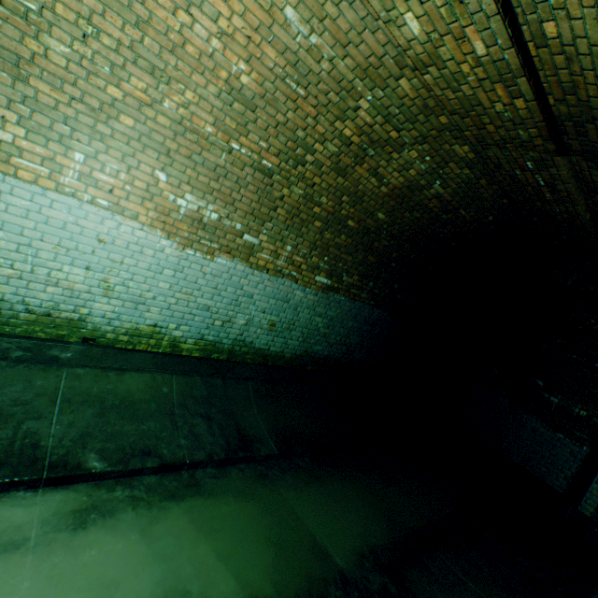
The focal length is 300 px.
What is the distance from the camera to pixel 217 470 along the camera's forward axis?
356 cm

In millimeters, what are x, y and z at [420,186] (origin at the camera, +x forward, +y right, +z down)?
(4711, 1921, -1774)

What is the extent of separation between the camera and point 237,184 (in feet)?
13.1

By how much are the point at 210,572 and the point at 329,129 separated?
471cm

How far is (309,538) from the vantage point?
316 cm

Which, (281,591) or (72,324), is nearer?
(281,591)

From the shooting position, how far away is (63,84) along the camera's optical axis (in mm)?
2805

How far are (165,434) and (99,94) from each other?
3706 mm

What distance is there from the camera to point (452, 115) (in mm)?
3246

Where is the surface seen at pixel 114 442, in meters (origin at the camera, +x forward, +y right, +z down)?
(3.18, -1.96, 1.53)

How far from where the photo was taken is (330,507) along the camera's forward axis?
370 centimetres

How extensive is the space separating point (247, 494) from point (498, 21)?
4808 millimetres

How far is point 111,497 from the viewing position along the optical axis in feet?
9.05

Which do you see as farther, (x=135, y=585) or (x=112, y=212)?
(x=112, y=212)

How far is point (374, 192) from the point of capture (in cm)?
475

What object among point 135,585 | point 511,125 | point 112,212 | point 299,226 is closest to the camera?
point 135,585

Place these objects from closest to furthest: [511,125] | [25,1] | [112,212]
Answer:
[25,1], [511,125], [112,212]

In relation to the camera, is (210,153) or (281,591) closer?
(281,591)

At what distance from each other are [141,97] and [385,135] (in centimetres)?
284

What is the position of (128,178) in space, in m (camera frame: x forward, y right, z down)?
(3.39, -1.93, -1.36)

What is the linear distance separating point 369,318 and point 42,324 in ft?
18.0

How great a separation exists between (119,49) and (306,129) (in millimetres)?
2001

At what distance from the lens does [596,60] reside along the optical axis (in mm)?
2094
